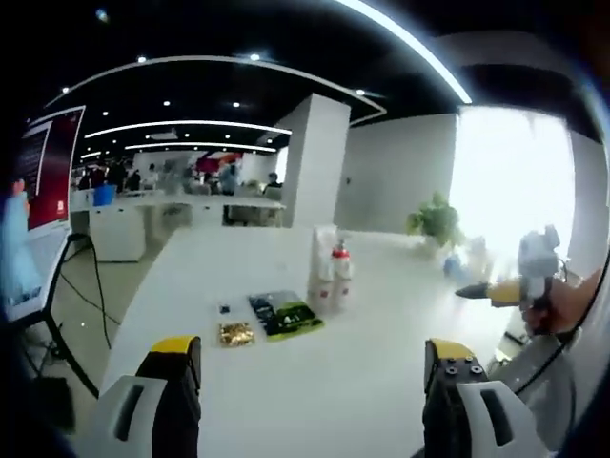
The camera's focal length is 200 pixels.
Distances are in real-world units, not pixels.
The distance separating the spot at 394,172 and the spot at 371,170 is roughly 0.48 m.
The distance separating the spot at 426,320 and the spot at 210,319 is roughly 0.49 m.
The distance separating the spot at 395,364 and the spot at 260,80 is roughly 3.55 m.
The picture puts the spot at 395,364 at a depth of 0.29 m.
